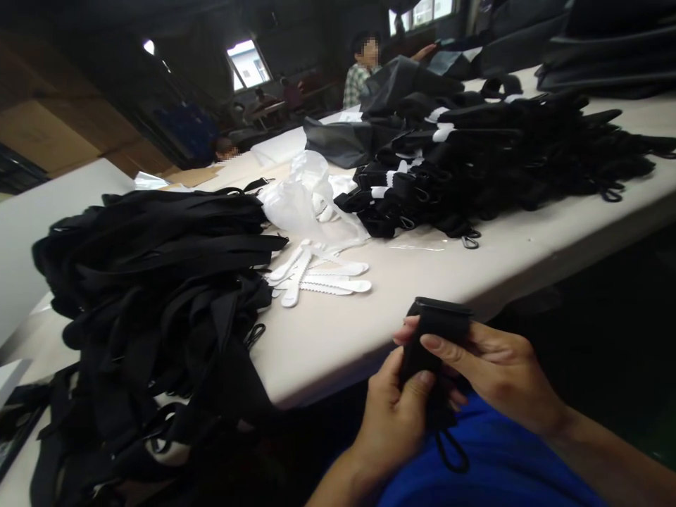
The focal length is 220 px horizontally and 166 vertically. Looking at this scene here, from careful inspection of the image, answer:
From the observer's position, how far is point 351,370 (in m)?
0.327

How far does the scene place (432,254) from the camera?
1.373 ft

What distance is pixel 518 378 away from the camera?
0.577 feet

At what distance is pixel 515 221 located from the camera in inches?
17.24

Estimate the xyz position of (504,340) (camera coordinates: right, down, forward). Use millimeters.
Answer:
(134, 93, 188)

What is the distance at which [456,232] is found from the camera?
0.433 metres

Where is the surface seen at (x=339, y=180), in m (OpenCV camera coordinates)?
(0.004, -0.292, 0.663)

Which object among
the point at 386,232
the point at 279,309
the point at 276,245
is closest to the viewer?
the point at 279,309

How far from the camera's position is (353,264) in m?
0.438

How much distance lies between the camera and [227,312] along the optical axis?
338mm

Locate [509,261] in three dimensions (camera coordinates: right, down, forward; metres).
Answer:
(0.278, 0.017, 0.378)

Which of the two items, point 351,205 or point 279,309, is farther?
point 351,205

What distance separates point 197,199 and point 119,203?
0.134 metres

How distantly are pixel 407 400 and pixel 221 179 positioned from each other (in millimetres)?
1387

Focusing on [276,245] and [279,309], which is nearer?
[279,309]

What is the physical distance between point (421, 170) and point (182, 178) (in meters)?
1.549

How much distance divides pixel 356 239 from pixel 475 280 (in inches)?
9.24

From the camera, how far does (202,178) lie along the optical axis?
127.2 cm

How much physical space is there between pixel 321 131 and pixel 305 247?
706 millimetres

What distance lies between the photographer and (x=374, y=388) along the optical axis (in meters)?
0.229

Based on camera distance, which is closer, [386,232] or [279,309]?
[279,309]

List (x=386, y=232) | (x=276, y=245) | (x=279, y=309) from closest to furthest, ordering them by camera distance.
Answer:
(x=279, y=309) → (x=386, y=232) → (x=276, y=245)

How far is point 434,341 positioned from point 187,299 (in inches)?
14.70
